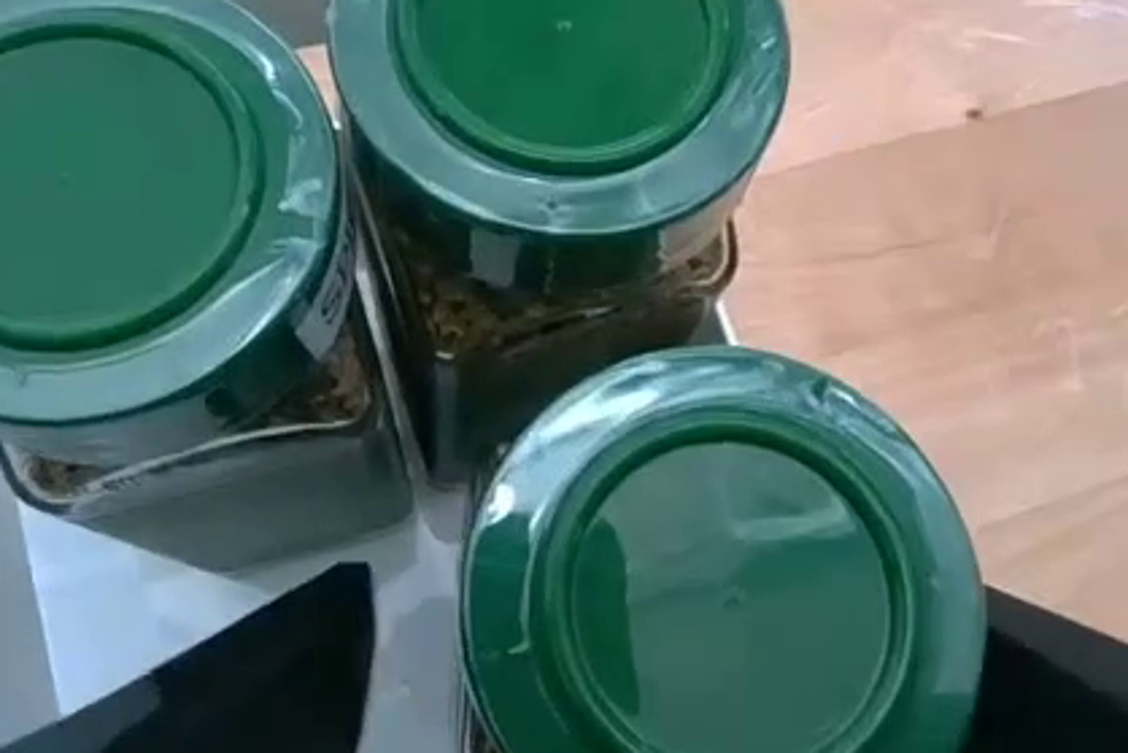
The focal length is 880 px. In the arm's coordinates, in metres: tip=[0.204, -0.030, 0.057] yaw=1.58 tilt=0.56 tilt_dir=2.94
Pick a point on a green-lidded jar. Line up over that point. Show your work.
Green-lidded jar: at (724, 592)
Spot straight below the gripper: (616, 603)
Gap right in the picture ~ 0.001 m
Gap up in the picture ~ 0.000 m
Picture right, in the arm's axes = (cos(yaw), sin(yaw)) = (cos(1.58), sin(1.58)) = (-0.009, 1.000)
Picture up, in the arm's axes = (-sin(yaw), cos(yaw)) = (-1.000, -0.009)
Move = gap right * picture right + gap up * picture up = 0.001 * (-0.009, 1.000) + 0.000 * (-1.000, -0.009) = (0.000, 0.001) m
Target = tip + move = (0.204, -0.030) + (0.000, 0.001) = (0.204, -0.029) m
Distance to move = sqrt(0.000**2 + 0.001**2) = 0.001 m
Lined up before moving (within 0.02 m)? 0.001 < 0.02, so yes
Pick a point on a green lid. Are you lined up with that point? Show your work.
Green lid: at (76, 214)
Spot straight below the gripper: (616, 603)
Gap right in the picture ~ -0.054 m
Gap up in the picture ~ 0.032 m
Picture right, in the arm's axes = (cos(yaw), sin(yaw)) = (cos(1.58), sin(1.58)) = (-0.009, 1.000)
Picture up, in the arm's axes = (-sin(yaw), cos(yaw)) = (-1.000, -0.009)
Move = gap right * picture right + gap up * picture up = -0.054 * (-0.009, 1.000) + 0.032 * (-1.000, -0.009) = (-0.032, -0.054) m
Target = tip + move = (0.204, -0.030) + (-0.032, -0.054) = (0.172, -0.084) m
Distance to move = sqrt((-0.032)**2 + (-0.054)**2) = 0.063 m
Lined up (within 0.02 m)? 0.063 >= 0.02, so no
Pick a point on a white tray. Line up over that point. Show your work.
White tray: at (33, 603)
Spot straight below the gripper: (616, 603)
Gap right in the picture ~ -0.099 m
Gap up in the picture ~ 0.002 m
Picture right, in the arm's axes = (cos(yaw), sin(yaw)) = (cos(1.58), sin(1.58)) = (-0.009, 1.000)
Picture up, in the arm's axes = (-sin(yaw), cos(yaw)) = (-1.000, -0.009)
Move = gap right * picture right + gap up * picture up = -0.099 * (-0.009, 1.000) + 0.002 * (-1.000, -0.009) = (-0.001, -0.099) m
Target = tip + move = (0.204, -0.030) + (-0.001, -0.099) = (0.203, -0.129) m
Distance to move = sqrt((-0.001)**2 + (-0.099)**2) = 0.099 m
Lined up before moving (within 0.02 m)? 0.099 >= 0.02, so no
